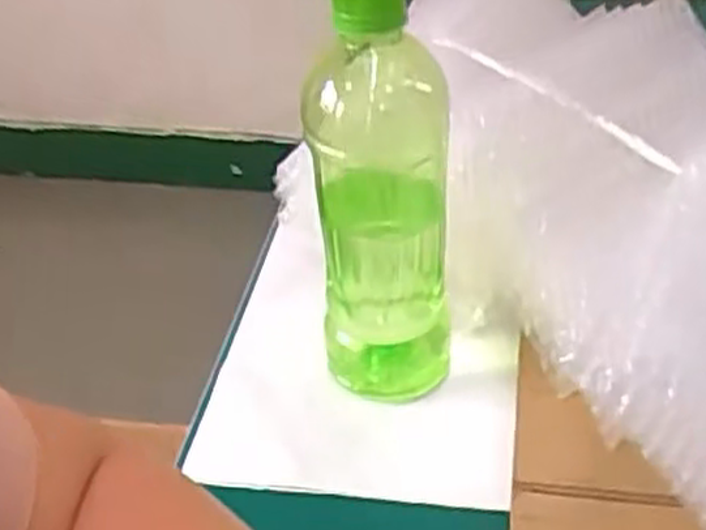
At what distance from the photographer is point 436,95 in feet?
1.39

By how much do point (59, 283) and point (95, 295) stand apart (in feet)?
0.22

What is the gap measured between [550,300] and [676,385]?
0.304 feet

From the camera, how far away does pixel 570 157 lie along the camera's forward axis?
465 mm

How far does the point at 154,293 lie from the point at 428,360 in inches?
55.00

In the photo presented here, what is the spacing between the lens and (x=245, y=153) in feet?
5.25

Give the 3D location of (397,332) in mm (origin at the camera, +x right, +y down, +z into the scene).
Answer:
(22, 33, 476)

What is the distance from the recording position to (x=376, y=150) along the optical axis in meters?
0.46

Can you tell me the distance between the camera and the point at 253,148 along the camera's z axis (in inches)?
62.41

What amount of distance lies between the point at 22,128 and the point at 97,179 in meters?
0.15

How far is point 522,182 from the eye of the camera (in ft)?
1.49

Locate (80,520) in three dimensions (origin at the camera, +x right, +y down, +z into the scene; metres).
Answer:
(-0.087, 0.082, 0.308)

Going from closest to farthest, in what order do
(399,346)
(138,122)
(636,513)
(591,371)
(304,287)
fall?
1. (591,371)
2. (636,513)
3. (399,346)
4. (304,287)
5. (138,122)

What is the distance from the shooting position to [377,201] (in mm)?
457

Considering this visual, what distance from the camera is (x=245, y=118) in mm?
1525

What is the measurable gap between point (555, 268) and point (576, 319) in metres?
0.03

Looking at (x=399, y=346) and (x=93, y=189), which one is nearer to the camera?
(x=399, y=346)

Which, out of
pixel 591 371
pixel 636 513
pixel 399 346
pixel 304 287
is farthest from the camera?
pixel 304 287

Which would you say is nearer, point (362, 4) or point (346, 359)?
point (362, 4)

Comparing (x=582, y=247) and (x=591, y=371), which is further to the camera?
(x=582, y=247)

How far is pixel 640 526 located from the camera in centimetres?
41.3

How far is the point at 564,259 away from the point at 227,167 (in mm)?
1236

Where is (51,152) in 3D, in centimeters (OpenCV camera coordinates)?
(-50.6, -18.7, 166.7)
